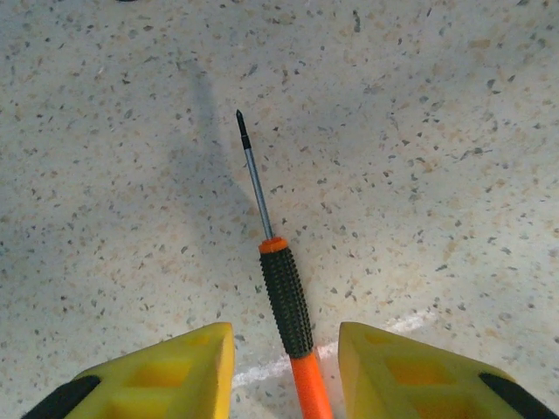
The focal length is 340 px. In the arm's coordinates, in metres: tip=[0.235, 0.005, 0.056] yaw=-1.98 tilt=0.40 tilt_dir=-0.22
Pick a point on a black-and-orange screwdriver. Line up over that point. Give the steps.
Black-and-orange screwdriver: at (282, 279)
Going straight down, the gripper lands at: (292, 299)
Error right in the image ~ -0.003 m
Error up in the image ~ 0.007 m
Image right, in the arm's axes = (cos(yaw), sin(yaw)) = (cos(-1.98), sin(-1.98)) = (-0.398, -0.917)
Image up, in the arm's axes = (-sin(yaw), cos(yaw)) = (0.917, -0.398)
Move = error right * image right + error up * image up = -0.003 * (-0.398, -0.917) + 0.007 * (0.917, -0.398) = (0.008, 0.000) m
Goal = tip + move = (0.235, 0.005) + (0.008, 0.000) = (0.243, 0.005) m
Length of the move = sqrt(0.008**2 + 0.000**2) = 0.008 m
Lined up already (within 0.02 m)? 0.008 < 0.02, so yes
